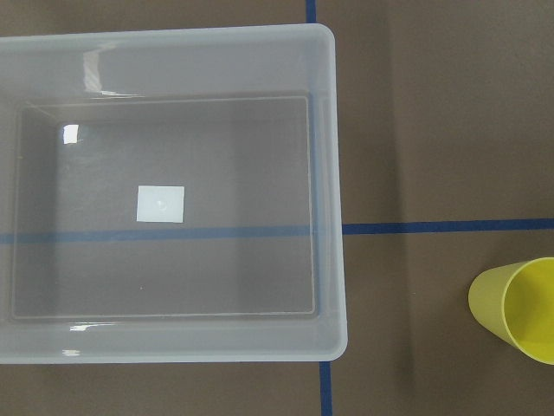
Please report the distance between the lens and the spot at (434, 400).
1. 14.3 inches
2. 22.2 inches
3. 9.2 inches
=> 1
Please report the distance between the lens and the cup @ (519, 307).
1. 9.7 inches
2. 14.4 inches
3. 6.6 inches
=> 2
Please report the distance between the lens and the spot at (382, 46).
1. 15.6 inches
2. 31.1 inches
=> 1
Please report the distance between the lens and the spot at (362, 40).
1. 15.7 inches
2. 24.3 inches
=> 1
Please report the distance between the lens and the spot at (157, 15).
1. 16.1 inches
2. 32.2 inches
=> 1
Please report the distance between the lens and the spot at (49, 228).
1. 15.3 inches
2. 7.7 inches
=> 1
